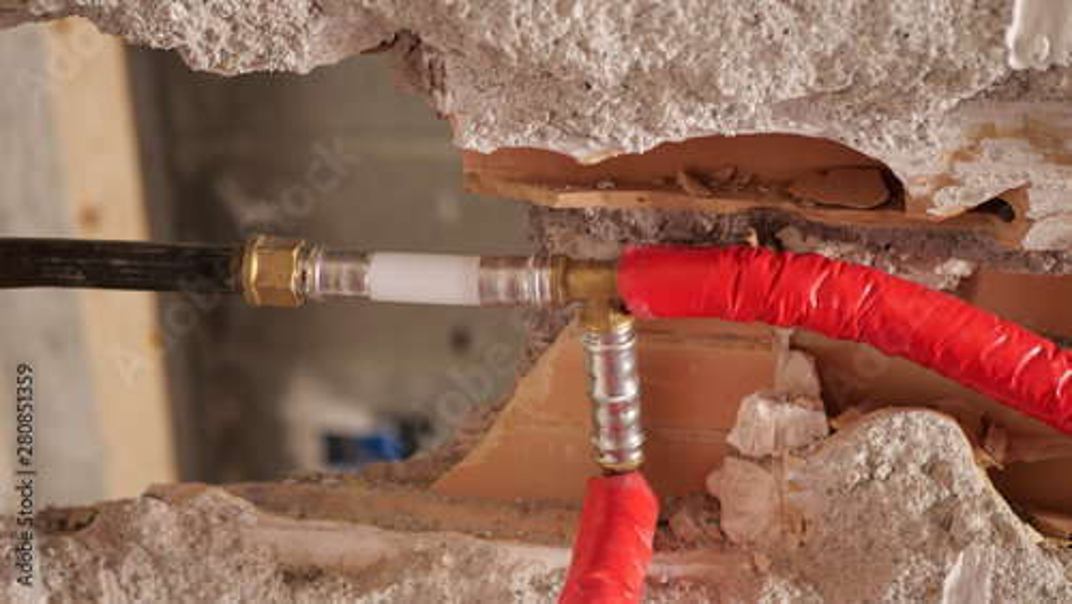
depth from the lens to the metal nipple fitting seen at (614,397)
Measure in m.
0.599 metres from the camera.
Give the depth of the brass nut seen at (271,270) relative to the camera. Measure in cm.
The camera is 59.3 centimetres from the brass nut seen at (271,270).
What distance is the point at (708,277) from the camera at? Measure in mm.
The point at (708,277) sits about 561 millimetres away.
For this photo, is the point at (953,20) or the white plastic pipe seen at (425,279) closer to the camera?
The nearer one is the point at (953,20).
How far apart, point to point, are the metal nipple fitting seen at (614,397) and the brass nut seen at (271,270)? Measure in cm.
I get 15.4 centimetres.
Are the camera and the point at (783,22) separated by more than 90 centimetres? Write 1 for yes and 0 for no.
0
